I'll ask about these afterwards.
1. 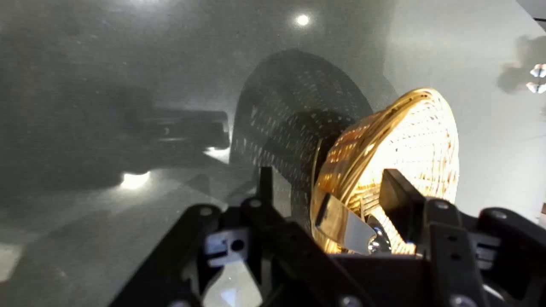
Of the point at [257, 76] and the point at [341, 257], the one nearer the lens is the point at [341, 257].
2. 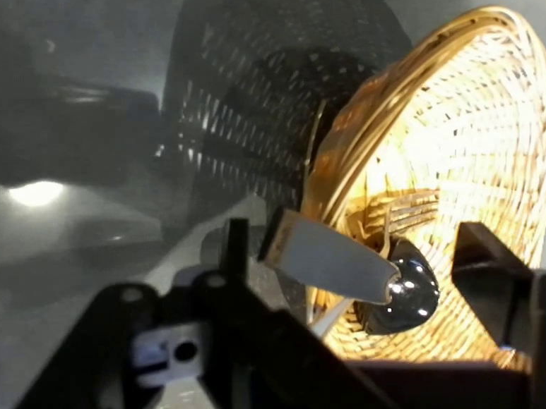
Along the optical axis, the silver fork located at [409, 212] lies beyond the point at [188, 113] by 0.098 m.
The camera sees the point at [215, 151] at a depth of 0.217 m.
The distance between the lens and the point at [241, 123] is 0.221 m.
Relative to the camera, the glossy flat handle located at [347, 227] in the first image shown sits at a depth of 0.183 m.
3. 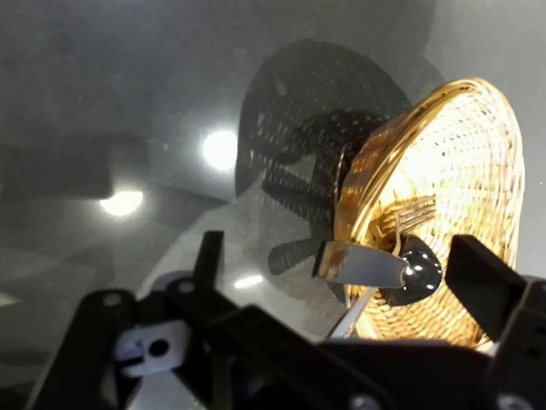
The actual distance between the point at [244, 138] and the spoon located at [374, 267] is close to 0.102 m.
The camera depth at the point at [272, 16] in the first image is 0.198 m.
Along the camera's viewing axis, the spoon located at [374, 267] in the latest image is 0.233 m out.
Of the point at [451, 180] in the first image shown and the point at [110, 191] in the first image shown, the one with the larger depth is the point at [451, 180] in the first image shown.
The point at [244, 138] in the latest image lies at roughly 0.233 m from the camera.
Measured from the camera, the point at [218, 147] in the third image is 0.224 m away.
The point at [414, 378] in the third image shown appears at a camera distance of 0.086 m.
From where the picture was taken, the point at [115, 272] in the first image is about 0.168 m away.
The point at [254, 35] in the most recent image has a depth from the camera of 0.219 m.
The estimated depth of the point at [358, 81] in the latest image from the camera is 0.274 m.
